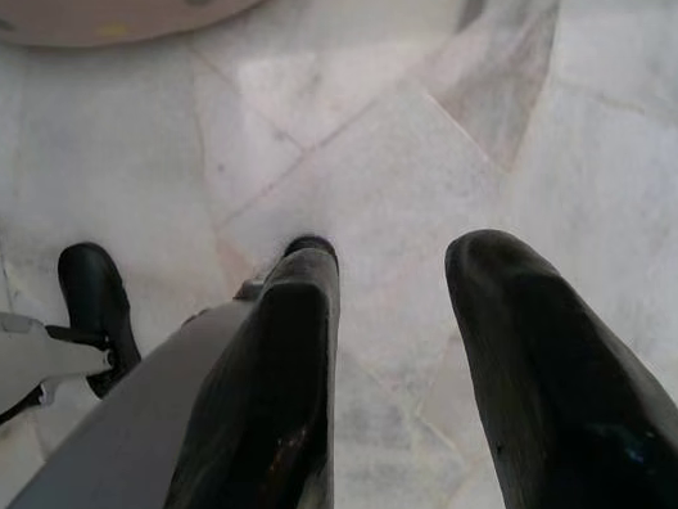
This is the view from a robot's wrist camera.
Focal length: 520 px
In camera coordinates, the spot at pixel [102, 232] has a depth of 61.1 cm.
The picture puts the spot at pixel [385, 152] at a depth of 61.5 cm.
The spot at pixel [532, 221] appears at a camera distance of 63.8 cm.
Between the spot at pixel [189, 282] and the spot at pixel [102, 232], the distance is 12.1 cm.
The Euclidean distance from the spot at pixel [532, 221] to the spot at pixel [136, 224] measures 47.9 cm.
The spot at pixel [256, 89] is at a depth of 59.4 cm.
